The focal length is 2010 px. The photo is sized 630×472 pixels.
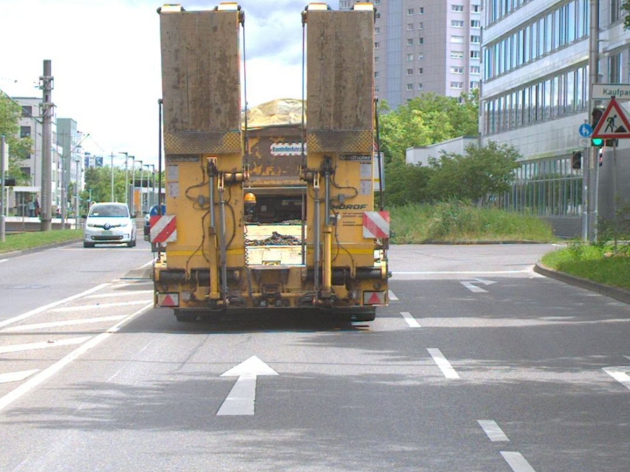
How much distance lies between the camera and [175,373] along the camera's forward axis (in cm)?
1623

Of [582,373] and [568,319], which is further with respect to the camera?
[568,319]

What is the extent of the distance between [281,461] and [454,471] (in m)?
1.00

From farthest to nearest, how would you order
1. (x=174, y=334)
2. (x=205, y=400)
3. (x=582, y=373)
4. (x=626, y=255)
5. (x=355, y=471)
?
(x=626, y=255)
(x=174, y=334)
(x=582, y=373)
(x=205, y=400)
(x=355, y=471)

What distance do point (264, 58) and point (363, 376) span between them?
5.87 m

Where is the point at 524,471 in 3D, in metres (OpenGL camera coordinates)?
(1.14, -1.27, -10.91)

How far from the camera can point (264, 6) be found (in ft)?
69.6

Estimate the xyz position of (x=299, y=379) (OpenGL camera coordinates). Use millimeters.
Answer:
(-121, -1116, -15722)

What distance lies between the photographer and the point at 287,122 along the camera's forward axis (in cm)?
3216

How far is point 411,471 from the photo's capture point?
1084 centimetres

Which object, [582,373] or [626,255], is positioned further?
[626,255]

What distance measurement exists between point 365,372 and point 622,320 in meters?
6.52

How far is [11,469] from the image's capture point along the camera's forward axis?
35.1ft

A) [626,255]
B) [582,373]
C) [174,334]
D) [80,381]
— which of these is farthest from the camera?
[626,255]

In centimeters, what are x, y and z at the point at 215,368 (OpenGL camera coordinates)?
(-83, -110, -1676)

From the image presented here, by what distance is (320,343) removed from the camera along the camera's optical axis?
18820 millimetres

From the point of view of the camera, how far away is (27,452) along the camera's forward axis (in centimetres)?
1140

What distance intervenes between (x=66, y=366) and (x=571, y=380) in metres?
4.14

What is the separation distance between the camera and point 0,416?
43.0 ft

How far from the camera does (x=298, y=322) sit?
21824 millimetres

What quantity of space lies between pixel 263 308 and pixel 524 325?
409 centimetres

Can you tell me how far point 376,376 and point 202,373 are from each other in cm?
142
